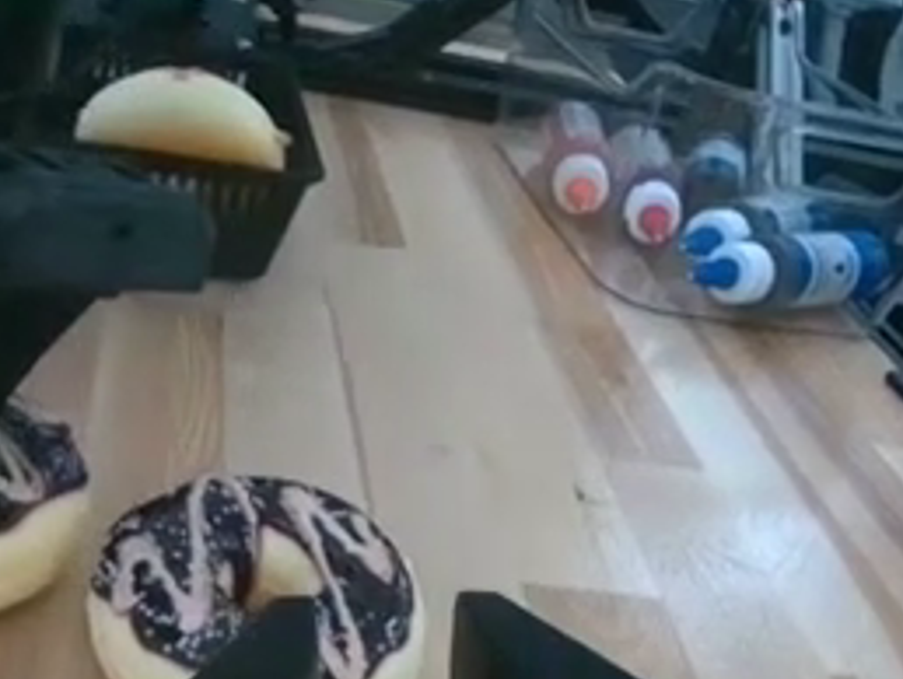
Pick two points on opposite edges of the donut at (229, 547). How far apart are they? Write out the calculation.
True size ~ 7.9 cm
Edges: (95, 572), (421, 641)
Size in the image = sqrt((421 - 95)**2 + (641 - 572)**2) = 333 px
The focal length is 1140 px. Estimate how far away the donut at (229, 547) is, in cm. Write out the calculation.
Depth = focal length * true size / size in the image = 1140 * 7.9 / 333 = 27.0 cm
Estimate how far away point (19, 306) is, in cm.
26.7
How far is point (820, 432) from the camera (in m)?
0.459
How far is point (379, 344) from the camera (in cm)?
44.7
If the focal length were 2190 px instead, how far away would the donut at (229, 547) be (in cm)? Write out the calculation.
Depth = focal length * true size / size in the image = 2190 * 7.9 / 333 = 52.0 cm
